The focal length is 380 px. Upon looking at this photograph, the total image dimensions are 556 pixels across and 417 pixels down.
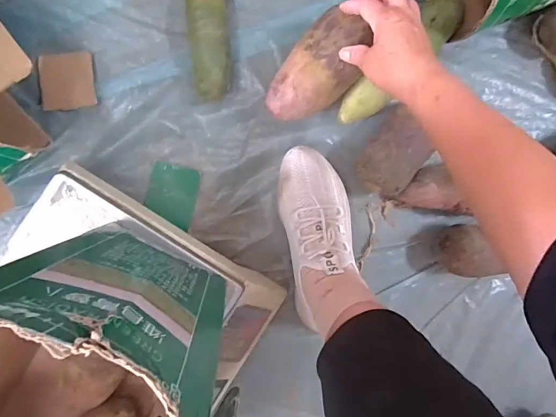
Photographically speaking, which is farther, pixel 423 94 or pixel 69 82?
pixel 69 82

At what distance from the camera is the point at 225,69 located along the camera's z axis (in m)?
0.46

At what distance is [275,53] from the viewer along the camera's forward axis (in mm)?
489

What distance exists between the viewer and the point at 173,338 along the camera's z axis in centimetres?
20.2

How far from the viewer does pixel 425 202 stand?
1.640 feet

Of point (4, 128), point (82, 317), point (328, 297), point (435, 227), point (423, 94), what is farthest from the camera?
point (435, 227)

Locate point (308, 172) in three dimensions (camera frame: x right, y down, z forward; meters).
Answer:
(0.037, -0.046, 0.472)

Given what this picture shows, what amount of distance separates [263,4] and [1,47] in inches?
11.97

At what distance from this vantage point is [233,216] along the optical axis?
509mm

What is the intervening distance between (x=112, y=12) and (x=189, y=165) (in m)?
0.22

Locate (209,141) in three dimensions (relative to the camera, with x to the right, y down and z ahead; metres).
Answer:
(-0.092, -0.091, 0.496)

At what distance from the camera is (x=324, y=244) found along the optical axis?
0.43 m

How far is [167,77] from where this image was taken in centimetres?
47.5

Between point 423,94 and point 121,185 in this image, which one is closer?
point 423,94

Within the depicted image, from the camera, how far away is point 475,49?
53.1cm

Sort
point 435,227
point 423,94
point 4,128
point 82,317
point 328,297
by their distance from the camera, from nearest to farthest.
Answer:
point 82,317 < point 423,94 < point 328,297 < point 4,128 < point 435,227

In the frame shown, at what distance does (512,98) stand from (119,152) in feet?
1.79

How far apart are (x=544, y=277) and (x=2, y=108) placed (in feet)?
1.87

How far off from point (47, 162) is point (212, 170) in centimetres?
20.7

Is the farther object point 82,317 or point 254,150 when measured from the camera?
point 254,150

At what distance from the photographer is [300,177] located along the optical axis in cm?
47.1

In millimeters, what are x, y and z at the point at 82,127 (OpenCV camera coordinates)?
(-250, -103, 471)

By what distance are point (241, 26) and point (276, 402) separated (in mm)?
514
